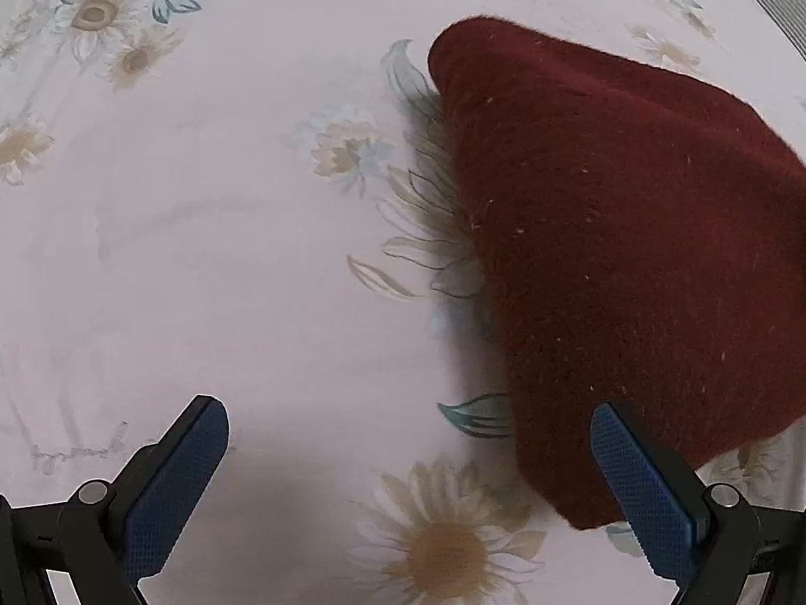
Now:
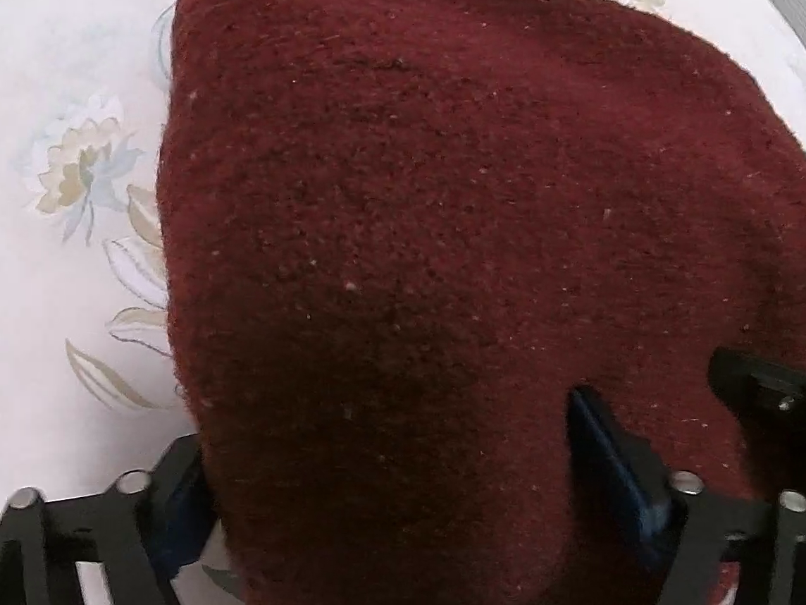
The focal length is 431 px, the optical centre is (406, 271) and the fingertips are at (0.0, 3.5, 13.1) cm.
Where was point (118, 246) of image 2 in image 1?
[384, 201]
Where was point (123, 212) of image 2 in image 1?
[386, 181]
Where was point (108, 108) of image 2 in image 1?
[360, 115]
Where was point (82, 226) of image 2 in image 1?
[357, 186]
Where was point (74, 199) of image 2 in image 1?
[347, 169]
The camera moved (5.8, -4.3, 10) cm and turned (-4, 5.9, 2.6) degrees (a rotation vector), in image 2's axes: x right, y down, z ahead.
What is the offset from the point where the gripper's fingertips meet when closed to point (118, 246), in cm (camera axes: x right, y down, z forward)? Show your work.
Match in image 1: (384, 201)
Lens distortion: too large to triangulate
Estimated depth ≈ 11.6 cm
Right of the camera ≈ -9.3 cm
Down from the camera ≈ -0.8 cm
From the fingertips = (right, down, depth) - fingertips = (-9.3, -0.8, 11.6) - (0.0, 3.5, 13.1) = (-9.3, -4.3, -1.5) cm
Between the fingers? no
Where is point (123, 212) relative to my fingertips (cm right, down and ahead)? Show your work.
Match in image 1: (386, 181)
Lens distortion: too large to triangulate
Estimated depth ≈ 11.9 cm
Right of the camera ≈ -9.3 cm
Down from the camera ≈ -1.9 cm
From the fingertips = (right, down, depth) - fingertips = (-9.3, -1.9, 11.9) - (0.0, 3.5, 13.1) = (-9.3, -5.4, -1.2) cm
Between the fingers? no
